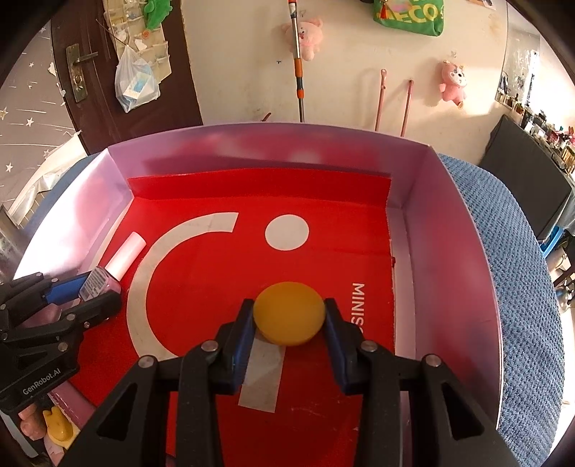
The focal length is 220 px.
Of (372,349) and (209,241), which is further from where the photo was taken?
(209,241)

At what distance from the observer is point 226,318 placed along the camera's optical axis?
130 mm

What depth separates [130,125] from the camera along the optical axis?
2.169 feet

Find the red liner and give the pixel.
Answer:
(201, 273)

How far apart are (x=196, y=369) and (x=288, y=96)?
127.4 centimetres

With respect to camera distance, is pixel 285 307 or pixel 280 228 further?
pixel 280 228

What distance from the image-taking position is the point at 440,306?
0.315 feet

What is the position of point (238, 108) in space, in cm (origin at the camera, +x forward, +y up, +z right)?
(110.2, 84.6, -29.8)

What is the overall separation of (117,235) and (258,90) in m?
1.193

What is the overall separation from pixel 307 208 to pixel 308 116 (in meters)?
1.132

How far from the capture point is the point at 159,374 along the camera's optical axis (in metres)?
0.061

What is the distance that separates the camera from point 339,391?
0.100 m

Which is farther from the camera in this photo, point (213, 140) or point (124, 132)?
point (124, 132)

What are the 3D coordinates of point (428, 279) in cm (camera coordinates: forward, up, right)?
(11.5, -1.9, 8.7)

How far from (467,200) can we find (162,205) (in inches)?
13.19

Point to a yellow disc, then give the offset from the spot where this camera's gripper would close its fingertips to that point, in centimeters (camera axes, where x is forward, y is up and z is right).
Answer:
(289, 313), offset (-1.9, 0.4, 0.0)

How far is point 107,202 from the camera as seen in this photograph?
0.615 ft

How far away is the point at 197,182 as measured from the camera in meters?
0.179

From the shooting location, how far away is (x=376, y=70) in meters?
0.749
